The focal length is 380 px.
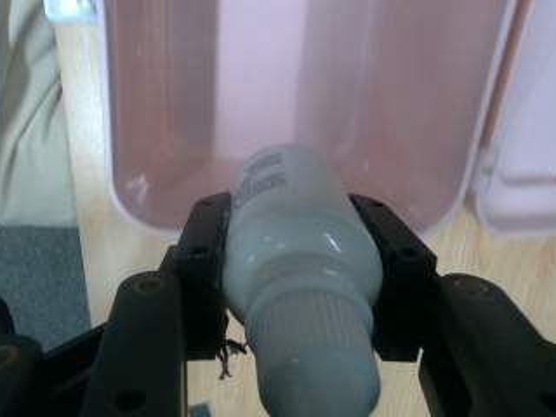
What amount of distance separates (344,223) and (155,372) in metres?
0.045

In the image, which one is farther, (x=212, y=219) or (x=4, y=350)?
(x=212, y=219)

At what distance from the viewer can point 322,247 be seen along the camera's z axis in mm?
74

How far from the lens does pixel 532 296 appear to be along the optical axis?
374 mm

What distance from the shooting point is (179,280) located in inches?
2.98

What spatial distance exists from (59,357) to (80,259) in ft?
3.209

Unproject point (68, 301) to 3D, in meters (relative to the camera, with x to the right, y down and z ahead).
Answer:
(-0.554, 0.246, 0.958)

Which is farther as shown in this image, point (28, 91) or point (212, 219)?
point (28, 91)

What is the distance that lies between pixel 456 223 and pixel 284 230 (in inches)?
11.76

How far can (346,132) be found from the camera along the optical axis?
0.287m

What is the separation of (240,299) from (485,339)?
4.2cm

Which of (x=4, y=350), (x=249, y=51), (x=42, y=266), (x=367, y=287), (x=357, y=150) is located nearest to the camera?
(x=4, y=350)

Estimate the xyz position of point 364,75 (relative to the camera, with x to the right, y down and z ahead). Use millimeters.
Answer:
(60, -94, 273)

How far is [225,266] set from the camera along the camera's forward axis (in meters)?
0.079

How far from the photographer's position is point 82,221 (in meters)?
0.285

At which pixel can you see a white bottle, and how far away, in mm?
[299, 252], 73 mm

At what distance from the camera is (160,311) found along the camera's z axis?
6.3cm

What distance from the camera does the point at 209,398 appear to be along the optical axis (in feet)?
1.209
